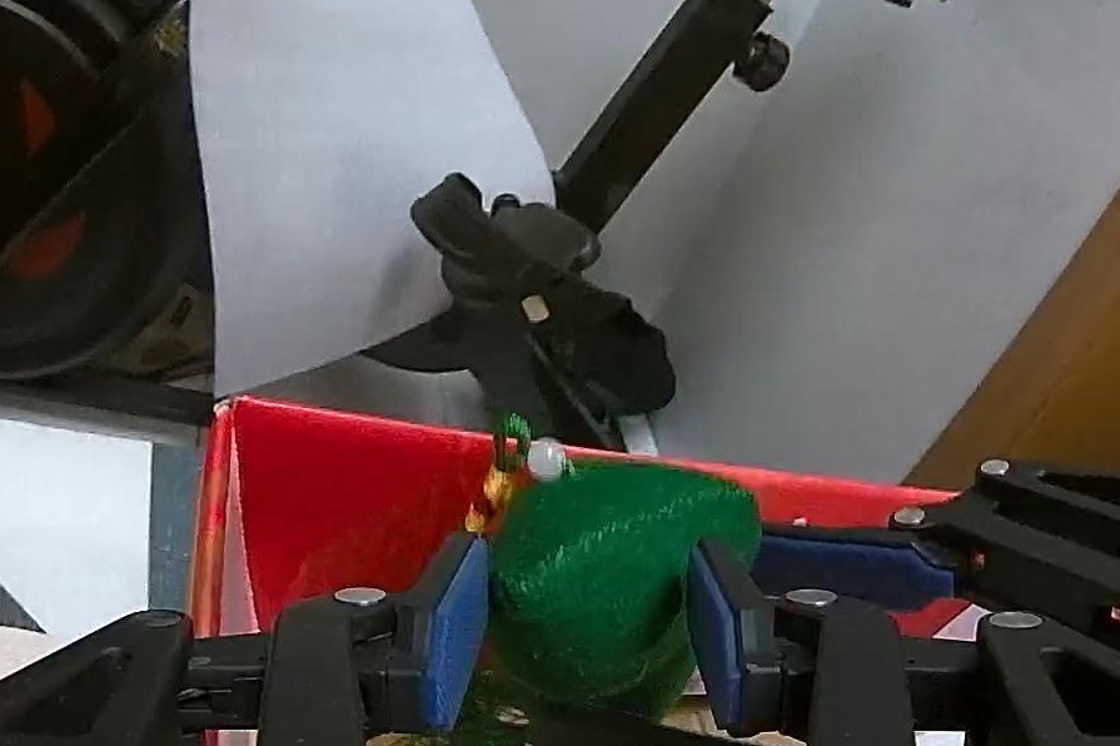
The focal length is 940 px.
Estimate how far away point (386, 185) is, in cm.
72.8
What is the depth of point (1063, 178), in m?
0.710
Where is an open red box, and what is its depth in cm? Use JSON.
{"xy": [343, 492], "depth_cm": 23.2}
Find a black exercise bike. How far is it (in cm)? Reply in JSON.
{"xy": [103, 18], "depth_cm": 63.2}
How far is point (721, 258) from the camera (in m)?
1.236
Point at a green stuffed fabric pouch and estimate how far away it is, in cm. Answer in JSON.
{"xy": [605, 603], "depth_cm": 14.7}
